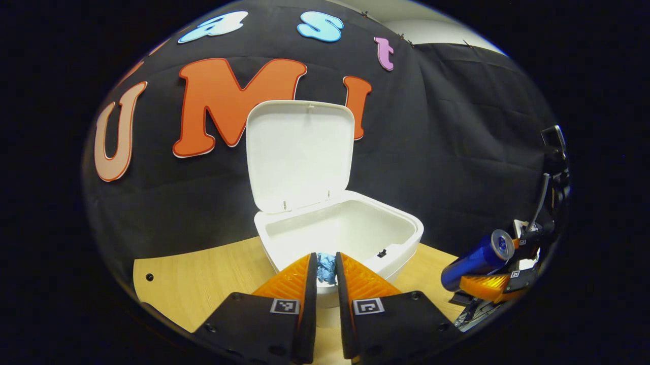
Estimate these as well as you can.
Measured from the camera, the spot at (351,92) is 21.7 in away.
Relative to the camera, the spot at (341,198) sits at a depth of 14.0 in.
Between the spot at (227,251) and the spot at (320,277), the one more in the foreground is the spot at (320,277).
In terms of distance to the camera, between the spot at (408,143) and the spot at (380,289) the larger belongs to the spot at (408,143).
